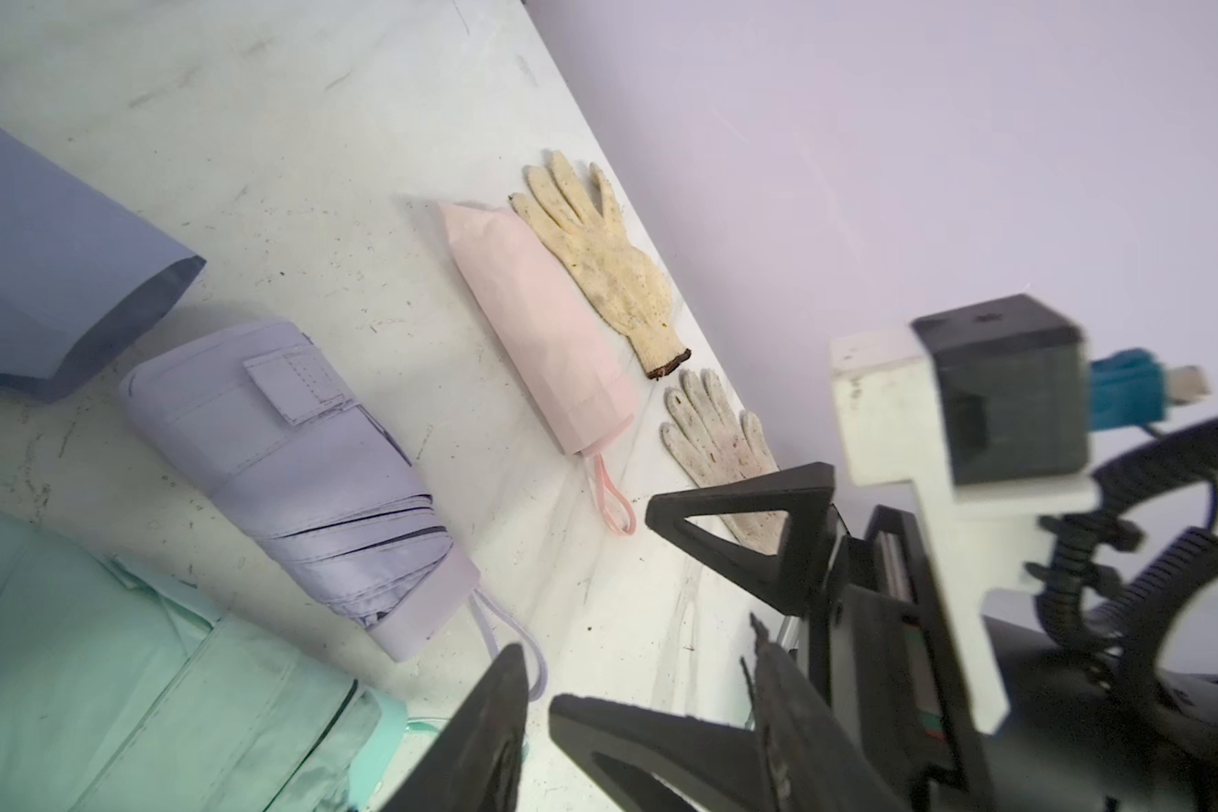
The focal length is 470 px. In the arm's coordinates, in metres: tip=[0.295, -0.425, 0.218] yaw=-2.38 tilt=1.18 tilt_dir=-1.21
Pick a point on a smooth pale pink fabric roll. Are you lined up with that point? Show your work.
Smooth pale pink fabric roll: pixel (530, 299)
Spot straight below the gripper: (391, 691)
Offset right in the image ≈ 0.026 m
Offset up in the image ≈ 0.216 m
Image right, in the arm's axes = (cos(yaw), sin(yaw)) = (cos(-2.38), sin(-2.38)) = (-0.724, -0.690)
Image up, in the arm's axes = (-sin(yaw), cos(yaw)) = (0.690, -0.724)
Move = offset right × image right + offset up × image up = 0.026 × (-0.724, -0.690) + 0.216 × (0.690, -0.724) = (0.130, -0.174) m
New position = tip + move = (0.295, -0.425) + (0.130, -0.174) = (0.425, -0.599) m
Length of the move = √(0.130² + (-0.174)²) = 0.217 m
Lined up (within 0.02 m)? 0.217 ≥ 0.02, so no
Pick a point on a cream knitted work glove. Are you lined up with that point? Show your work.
Cream knitted work glove: pixel (622, 282)
Spot straight below the gripper: (391, 691)
Offset right in the image ≈ 0.124 m
Offset up in the image ≈ 0.318 m
Image right, in the arm's axes = (cos(yaw), sin(yaw)) = (cos(-2.38), sin(-2.38)) = (-0.724, -0.690)
Image up, in the arm's axes = (-sin(yaw), cos(yaw)) = (0.690, -0.724)
Move = offset right × image right + offset up × image up = 0.124 × (-0.724, -0.690) + 0.318 × (0.690, -0.724) = (0.130, -0.316) m
New position = tip + move = (0.295, -0.425) + (0.130, -0.316) = (0.425, -0.741) m
Length of the move = √(0.130² + (-0.316)²) = 0.342 m
Lined up (within 0.02 m)? 0.342 ≥ 0.02, so no
